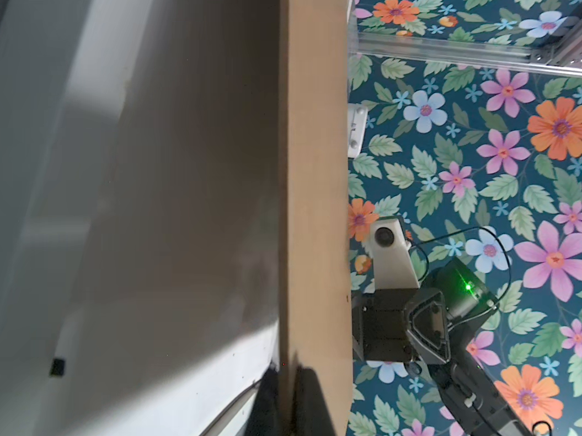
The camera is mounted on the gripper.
farther from lens, the point at (385,22) or the point at (258,371) - the point at (385,22)
depth of the point at (417,204) - 78.7 cm
the point at (476,188) depth estimate - 76.0 cm
